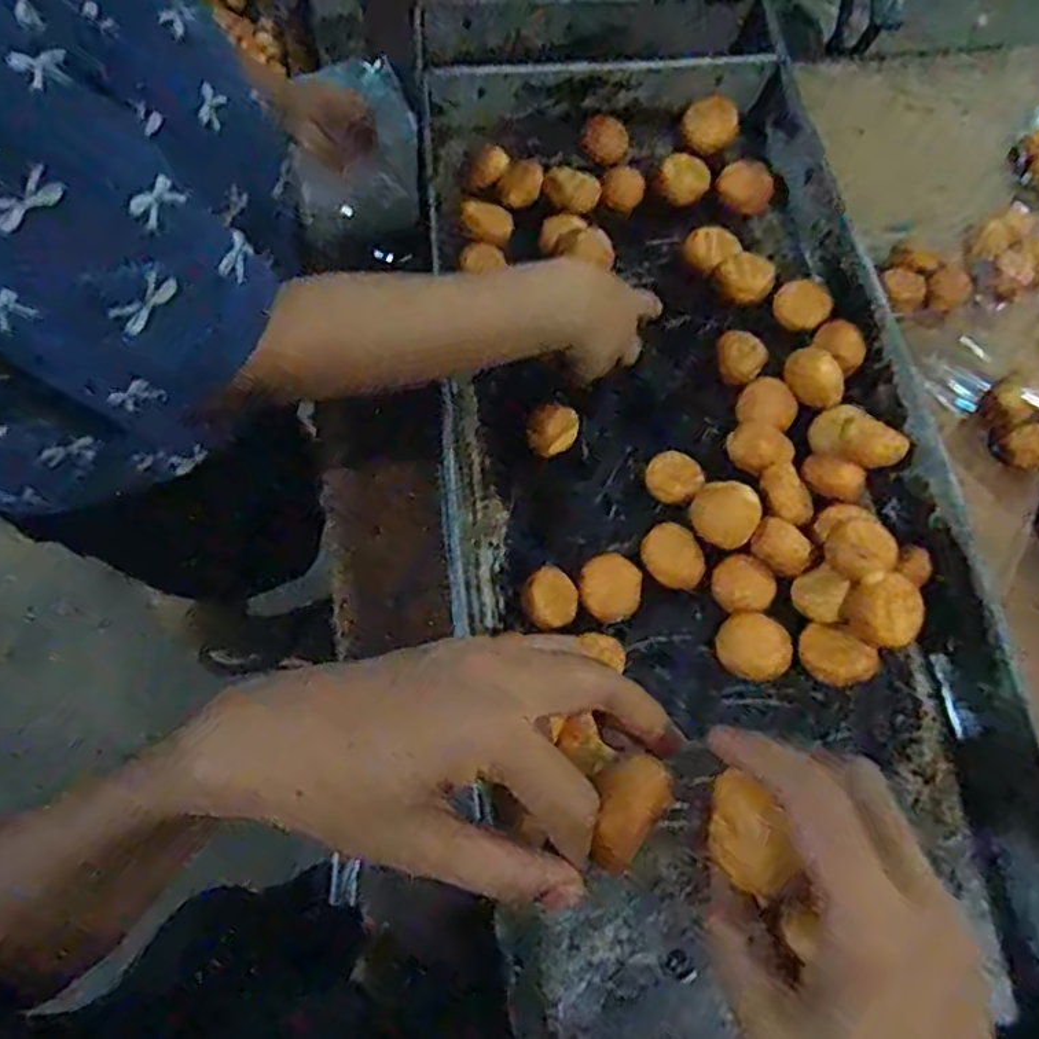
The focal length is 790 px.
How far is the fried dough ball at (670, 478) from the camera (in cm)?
64.4
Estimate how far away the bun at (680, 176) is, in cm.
74.7
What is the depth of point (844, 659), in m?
0.564
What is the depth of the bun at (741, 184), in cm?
73.9
